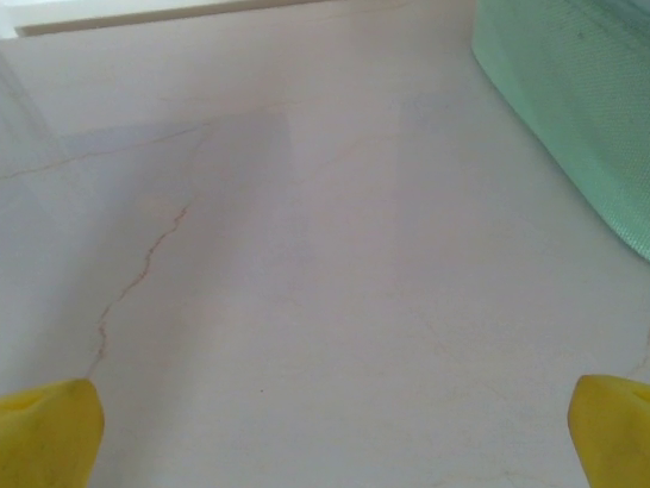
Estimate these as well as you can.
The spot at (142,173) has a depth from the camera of 26.1 centimeters.
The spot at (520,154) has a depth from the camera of 24.0 centimeters.
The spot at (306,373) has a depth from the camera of 17.6 centimeters.
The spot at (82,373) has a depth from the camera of 18.5 centimeters.
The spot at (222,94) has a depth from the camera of 30.6 centimeters.
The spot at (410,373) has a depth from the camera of 17.2 centimeters.
